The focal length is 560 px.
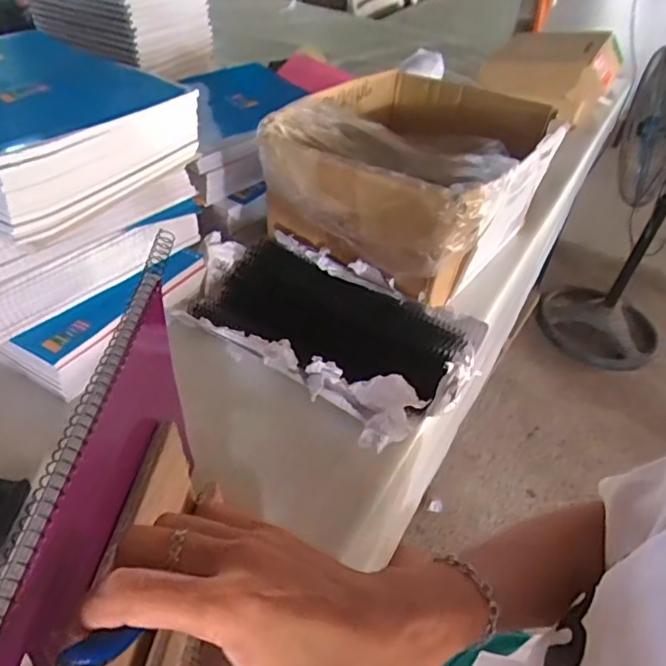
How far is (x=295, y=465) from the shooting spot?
492 millimetres

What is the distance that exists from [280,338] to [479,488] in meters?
0.97

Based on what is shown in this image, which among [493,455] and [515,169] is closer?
[515,169]

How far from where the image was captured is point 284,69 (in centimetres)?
97.2

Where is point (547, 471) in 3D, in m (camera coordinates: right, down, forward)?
(0.521, 0.337, 1.369)

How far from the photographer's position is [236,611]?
8.51 inches

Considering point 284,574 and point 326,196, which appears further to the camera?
point 326,196

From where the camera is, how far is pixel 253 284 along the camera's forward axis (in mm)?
635

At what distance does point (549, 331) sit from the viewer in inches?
64.77

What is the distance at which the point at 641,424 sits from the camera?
4.727 ft

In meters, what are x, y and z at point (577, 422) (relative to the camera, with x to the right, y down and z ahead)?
(0.635, 0.233, 1.463)

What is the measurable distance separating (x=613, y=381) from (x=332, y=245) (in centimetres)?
122.3

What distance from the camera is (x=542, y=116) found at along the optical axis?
0.69 m

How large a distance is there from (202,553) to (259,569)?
0.03 m

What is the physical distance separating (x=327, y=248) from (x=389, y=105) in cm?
25.2

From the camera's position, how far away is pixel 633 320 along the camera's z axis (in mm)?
1670

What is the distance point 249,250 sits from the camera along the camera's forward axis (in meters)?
0.67

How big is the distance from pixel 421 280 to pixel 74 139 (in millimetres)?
345

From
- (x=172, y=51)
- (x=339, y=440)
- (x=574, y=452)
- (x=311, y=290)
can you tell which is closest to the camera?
(x=339, y=440)

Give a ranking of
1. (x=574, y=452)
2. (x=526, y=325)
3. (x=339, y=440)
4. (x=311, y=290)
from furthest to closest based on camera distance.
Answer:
(x=526, y=325)
(x=574, y=452)
(x=311, y=290)
(x=339, y=440)

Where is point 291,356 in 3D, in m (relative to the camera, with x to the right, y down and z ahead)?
(-0.040, 0.023, 0.544)

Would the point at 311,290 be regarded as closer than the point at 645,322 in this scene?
Yes

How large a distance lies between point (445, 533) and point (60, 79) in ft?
3.71
